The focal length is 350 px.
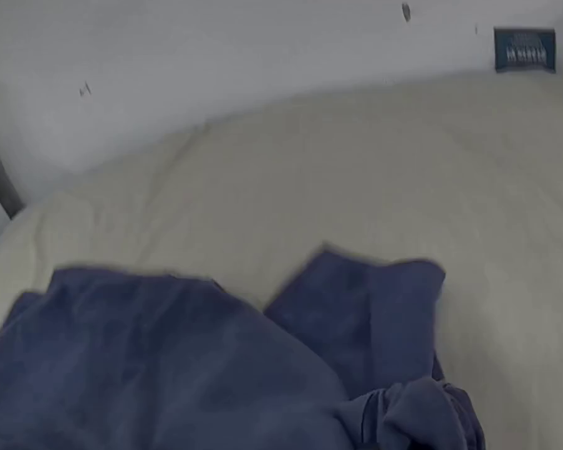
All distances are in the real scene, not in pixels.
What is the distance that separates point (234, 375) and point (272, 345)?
0.109ft

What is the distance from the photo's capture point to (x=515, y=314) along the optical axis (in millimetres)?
196

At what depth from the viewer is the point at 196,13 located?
2.860 feet

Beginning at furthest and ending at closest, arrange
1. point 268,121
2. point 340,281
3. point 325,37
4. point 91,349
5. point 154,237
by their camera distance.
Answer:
point 325,37, point 268,121, point 154,237, point 91,349, point 340,281

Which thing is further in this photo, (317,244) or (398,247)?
(317,244)

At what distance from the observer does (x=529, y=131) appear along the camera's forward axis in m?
0.39

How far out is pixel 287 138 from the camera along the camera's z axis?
0.62 meters

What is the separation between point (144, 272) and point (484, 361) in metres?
0.37

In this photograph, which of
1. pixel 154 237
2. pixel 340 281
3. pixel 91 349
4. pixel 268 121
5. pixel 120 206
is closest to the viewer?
pixel 340 281

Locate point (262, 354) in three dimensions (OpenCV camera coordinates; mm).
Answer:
(-15, 83, 224)

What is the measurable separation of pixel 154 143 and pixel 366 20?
63.9 cm

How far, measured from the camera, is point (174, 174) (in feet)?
2.17

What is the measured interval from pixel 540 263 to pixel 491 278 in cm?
4.5

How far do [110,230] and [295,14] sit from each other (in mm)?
663

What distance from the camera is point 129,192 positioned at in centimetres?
68.5

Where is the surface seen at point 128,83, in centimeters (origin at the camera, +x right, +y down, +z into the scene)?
(-49.1, -43.6, 101.6)

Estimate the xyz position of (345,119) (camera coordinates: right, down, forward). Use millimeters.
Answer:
(104, -190, 615)

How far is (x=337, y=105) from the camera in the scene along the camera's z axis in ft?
2.35

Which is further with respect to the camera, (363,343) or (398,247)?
(398,247)

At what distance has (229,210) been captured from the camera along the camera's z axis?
0.46m

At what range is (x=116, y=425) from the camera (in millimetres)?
240

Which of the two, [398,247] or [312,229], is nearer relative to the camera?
[398,247]

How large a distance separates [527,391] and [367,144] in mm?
399
